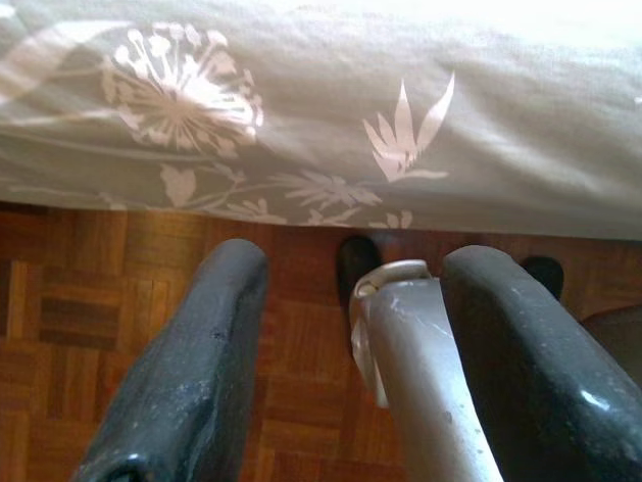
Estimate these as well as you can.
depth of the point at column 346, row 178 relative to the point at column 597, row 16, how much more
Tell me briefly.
The point at column 346, row 178 is farther by 6.5 centimetres.
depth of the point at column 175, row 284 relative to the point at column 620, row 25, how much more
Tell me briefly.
The point at column 175, row 284 is farther by 49.2 centimetres.
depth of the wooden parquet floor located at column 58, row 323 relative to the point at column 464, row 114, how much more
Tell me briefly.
The wooden parquet floor located at column 58, row 323 is farther by 48.9 centimetres.
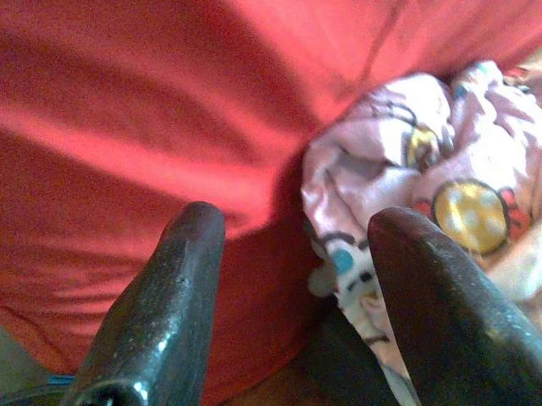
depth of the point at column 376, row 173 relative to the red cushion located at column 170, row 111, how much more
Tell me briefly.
The point at column 376, row 173 is farther by 17.3 centimetres.
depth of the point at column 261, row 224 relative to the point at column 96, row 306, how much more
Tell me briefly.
The point at column 261, row 224 is farther by 7.2 centimetres.
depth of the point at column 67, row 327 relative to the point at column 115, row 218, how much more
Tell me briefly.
The point at column 67, row 327 is farther by 8.0 centimetres.
